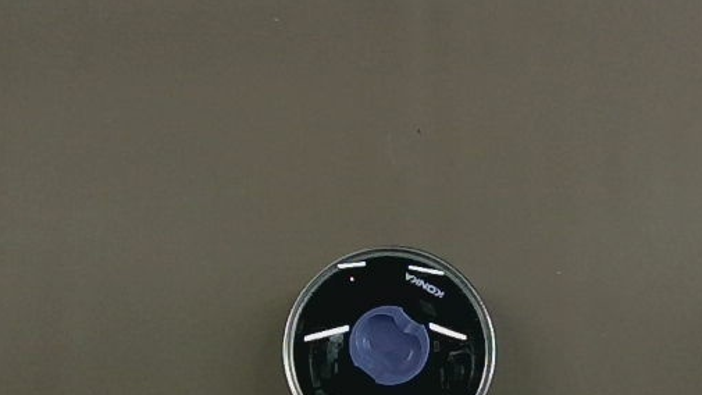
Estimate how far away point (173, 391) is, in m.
0.867
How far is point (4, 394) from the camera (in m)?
0.857
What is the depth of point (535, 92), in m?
0.914
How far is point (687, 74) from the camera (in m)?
0.921
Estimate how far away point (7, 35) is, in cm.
91.4
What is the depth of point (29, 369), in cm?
86.5
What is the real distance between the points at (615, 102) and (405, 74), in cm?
20.3
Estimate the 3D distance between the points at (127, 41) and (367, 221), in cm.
29.3
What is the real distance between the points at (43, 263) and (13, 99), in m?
0.160
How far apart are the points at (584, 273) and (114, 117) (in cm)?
46.6
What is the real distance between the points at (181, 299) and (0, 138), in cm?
22.8
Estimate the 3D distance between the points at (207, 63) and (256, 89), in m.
0.056
